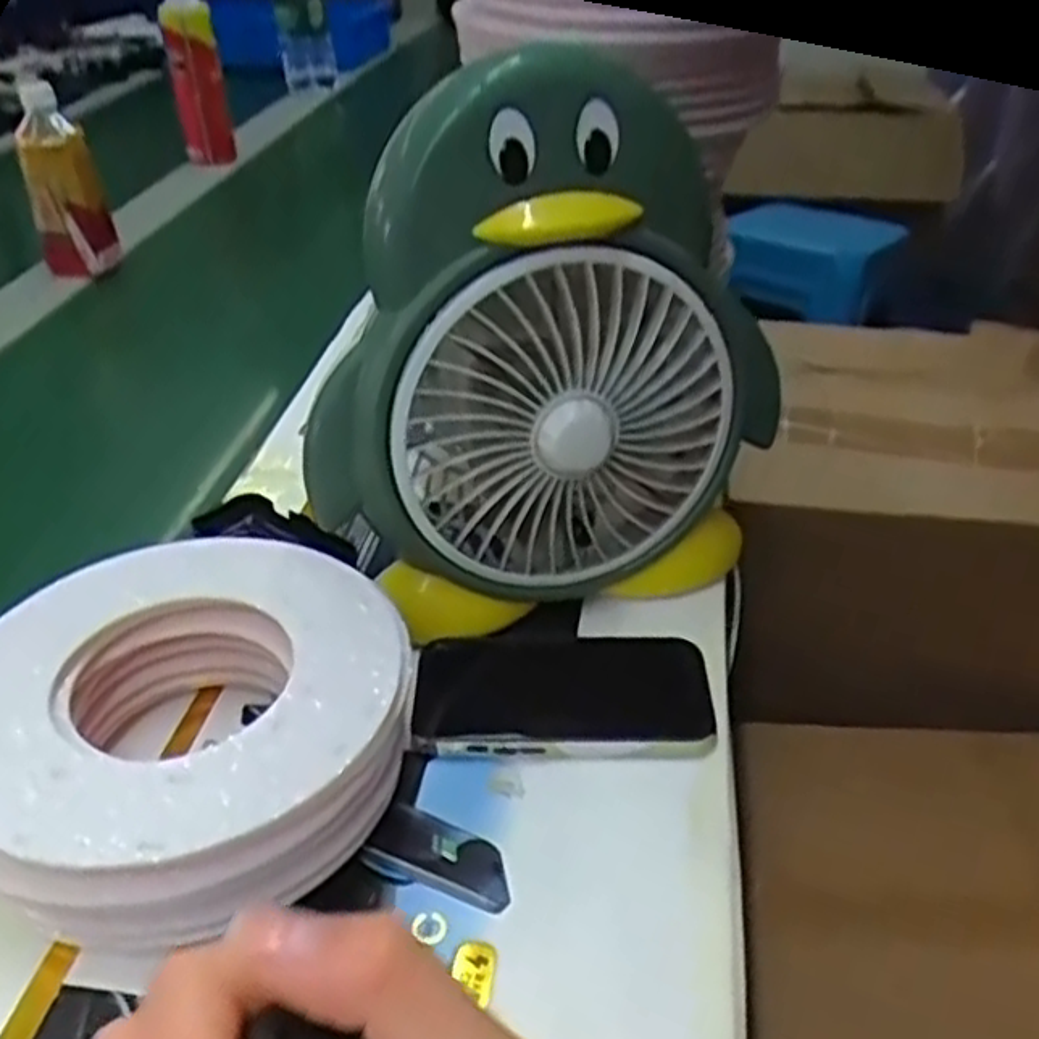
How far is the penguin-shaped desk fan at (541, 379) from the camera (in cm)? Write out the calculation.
Endpoints: (500, 52), (500, 628)
True size ≈ 30.3 cm
Size in pixels = 628 - 52 = 576 px
Focal length ≈ 1000 px
Depth = focal length · true size / size in pixels = 1000 · 30.3 / 576 = 52.6 cm
